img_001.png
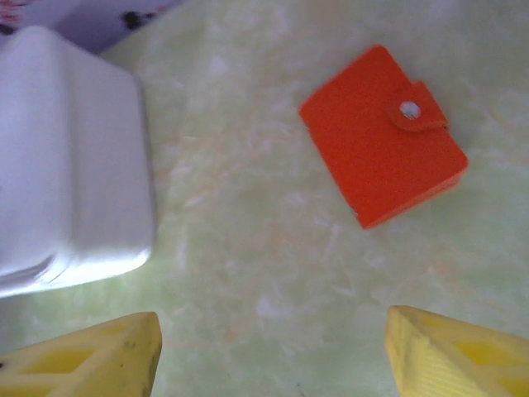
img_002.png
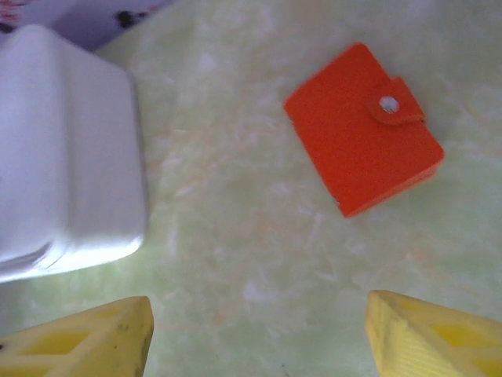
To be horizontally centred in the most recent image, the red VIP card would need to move left.
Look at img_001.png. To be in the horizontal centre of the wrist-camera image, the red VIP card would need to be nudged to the left.
